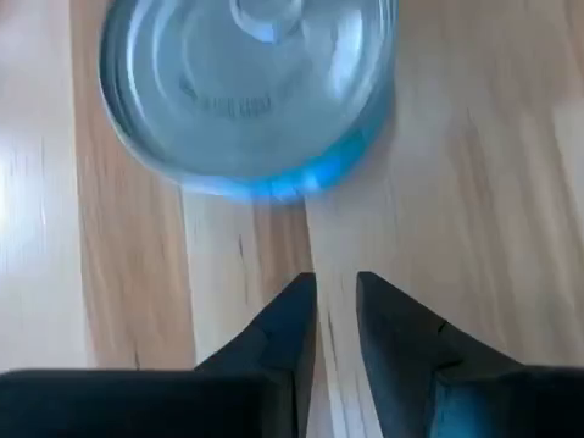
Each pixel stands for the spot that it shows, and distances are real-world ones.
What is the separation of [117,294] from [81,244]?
0.081 ft

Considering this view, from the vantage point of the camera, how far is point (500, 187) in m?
0.116

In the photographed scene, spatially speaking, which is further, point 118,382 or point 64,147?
point 64,147

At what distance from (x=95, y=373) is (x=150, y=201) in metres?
0.115

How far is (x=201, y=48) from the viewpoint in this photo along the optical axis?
11.2cm

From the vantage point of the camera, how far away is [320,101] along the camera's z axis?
10.5cm

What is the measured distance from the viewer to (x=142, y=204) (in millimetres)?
145

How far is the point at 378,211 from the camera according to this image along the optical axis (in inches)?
4.88

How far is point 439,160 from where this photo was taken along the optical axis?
0.121m

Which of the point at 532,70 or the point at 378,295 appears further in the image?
the point at 532,70

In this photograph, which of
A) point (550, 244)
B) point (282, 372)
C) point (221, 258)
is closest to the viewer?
point (282, 372)

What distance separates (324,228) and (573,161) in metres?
0.076

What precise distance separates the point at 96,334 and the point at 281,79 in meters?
0.110

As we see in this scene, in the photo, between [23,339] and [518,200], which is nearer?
[518,200]

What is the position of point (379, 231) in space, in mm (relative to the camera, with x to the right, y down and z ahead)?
(28, 4, 123)

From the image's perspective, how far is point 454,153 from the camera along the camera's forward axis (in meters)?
0.120

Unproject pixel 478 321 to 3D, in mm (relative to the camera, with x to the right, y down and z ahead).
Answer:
(54, 30, 112)

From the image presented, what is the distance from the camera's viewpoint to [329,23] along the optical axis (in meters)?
0.107

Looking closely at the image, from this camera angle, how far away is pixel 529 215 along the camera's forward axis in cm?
11.3

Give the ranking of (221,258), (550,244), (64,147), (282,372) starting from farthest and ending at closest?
(64,147)
(221,258)
(550,244)
(282,372)

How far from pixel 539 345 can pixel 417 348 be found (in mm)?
67

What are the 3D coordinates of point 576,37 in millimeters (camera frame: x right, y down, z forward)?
(85, -54, 115)

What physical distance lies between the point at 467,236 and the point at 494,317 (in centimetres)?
2.5
